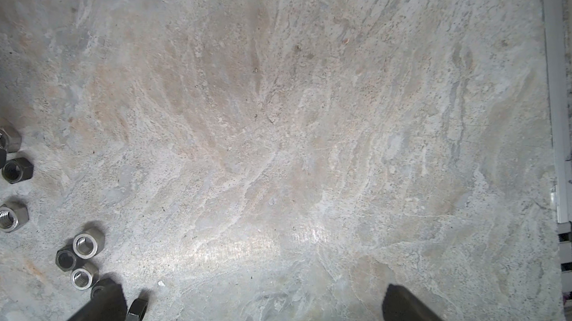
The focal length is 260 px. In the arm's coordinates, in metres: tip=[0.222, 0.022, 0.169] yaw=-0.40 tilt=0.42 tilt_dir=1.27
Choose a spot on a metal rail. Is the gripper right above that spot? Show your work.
Metal rail: at (552, 100)
Going straight down, the gripper lands at: (256, 196)
Gap right in the picture ~ 0.268 m
Gap up in the picture ~ 0.085 m
Picture right, in the arm's axes = (cos(yaw), sin(yaw)) = (cos(-0.40), sin(-0.40)) = (0.921, -0.389)
Picture up, in the arm's axes = (-sin(yaw), cos(yaw)) = (0.389, 0.921)
Move = gap right * picture right + gap up * picture up = 0.268 * (0.921, -0.389) + 0.085 * (0.389, 0.921) = (0.280, -0.026) m
Target = tip + move = (0.222, 0.022) + (0.280, -0.026) = (0.502, -0.004) m
Length of the move = sqrt(0.280**2 + (-0.026)**2) = 0.281 m
Lined up (within 0.02 m)? 0.281 >= 0.02, so no
